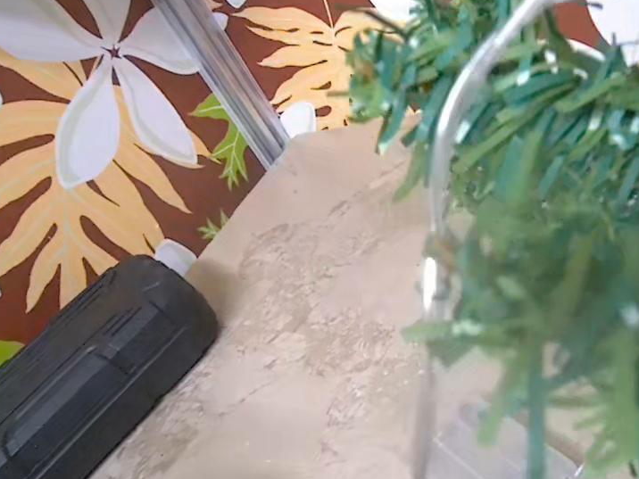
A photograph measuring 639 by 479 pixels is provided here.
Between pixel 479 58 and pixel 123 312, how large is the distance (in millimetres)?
475

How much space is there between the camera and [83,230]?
2.226ft

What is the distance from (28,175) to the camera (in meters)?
0.643

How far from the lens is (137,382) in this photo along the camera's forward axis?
1.688ft

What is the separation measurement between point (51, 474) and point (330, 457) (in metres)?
0.238

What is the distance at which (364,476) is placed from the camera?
360mm

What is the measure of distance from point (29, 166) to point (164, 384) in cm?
25.8

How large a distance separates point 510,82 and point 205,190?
69.9 centimetres

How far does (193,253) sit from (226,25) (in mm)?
259

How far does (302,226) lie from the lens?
2.050 ft

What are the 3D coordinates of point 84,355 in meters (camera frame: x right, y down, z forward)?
(-0.183, 0.089, 0.518)

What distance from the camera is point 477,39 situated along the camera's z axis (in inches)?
4.37

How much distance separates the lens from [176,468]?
0.465 meters

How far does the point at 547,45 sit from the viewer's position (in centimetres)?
11.3

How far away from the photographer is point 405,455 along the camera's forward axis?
0.353m

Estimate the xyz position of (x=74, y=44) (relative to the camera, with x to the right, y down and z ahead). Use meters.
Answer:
(-0.242, -0.184, 0.682)

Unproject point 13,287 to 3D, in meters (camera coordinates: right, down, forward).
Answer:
(-0.284, 0.046, 0.630)

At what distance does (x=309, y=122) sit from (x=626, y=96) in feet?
2.302
